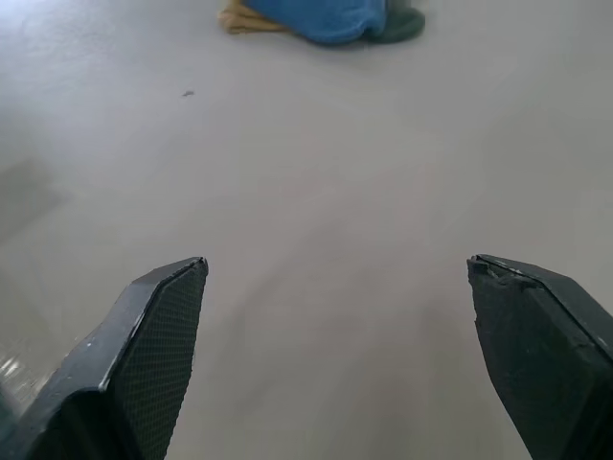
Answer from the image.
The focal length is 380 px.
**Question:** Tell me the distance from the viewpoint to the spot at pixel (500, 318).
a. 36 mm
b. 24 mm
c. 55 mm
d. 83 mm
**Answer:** d.

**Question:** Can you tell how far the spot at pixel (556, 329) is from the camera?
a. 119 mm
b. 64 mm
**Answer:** b.

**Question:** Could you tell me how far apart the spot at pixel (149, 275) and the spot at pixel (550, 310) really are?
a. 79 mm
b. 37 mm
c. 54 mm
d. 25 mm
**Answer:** a.

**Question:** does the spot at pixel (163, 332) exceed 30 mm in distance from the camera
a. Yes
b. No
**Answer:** a.

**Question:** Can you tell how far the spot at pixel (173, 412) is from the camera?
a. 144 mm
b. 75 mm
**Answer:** b.

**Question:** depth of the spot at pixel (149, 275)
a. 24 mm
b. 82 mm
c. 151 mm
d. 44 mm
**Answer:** b.

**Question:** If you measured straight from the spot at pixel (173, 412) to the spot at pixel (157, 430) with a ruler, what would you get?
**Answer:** 8 mm

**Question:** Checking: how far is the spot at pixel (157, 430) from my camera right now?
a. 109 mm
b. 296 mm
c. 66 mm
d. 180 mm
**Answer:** c.

